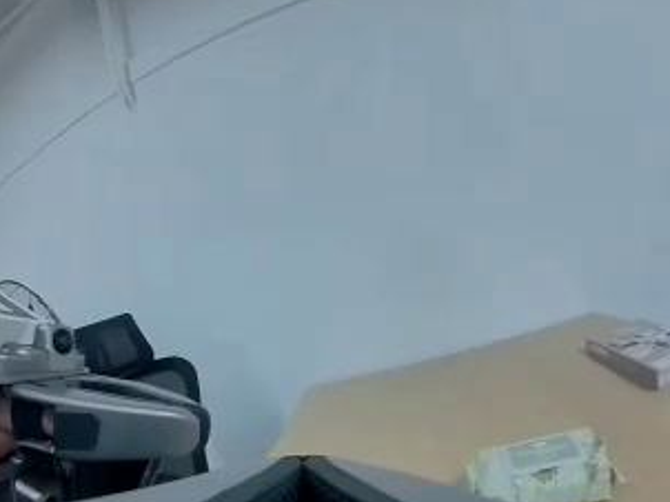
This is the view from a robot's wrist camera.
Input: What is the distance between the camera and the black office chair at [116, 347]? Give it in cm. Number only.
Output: 83.5
